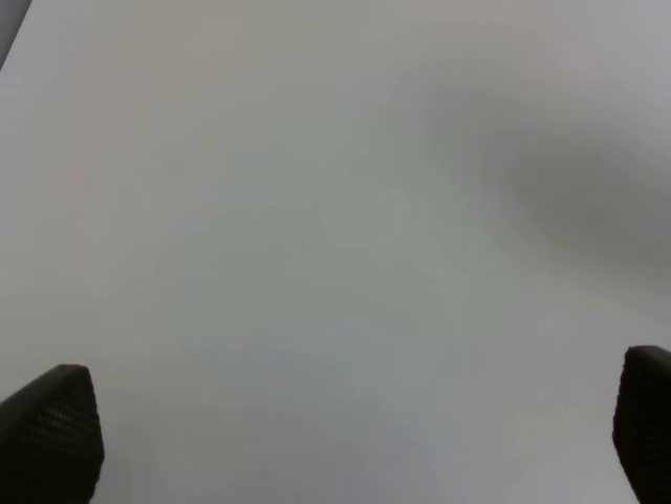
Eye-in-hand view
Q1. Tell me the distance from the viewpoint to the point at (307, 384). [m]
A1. The camera is 0.375 m from the point at (307, 384).

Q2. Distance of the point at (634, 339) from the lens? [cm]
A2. Depth: 39.8 cm.

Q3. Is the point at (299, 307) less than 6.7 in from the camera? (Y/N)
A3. N.

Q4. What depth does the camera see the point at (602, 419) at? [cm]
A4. The point at (602, 419) sits about 37.0 cm away.

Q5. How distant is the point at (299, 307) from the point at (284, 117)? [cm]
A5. It comes to 16.0 cm.

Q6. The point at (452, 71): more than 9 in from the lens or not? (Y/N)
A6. Y.

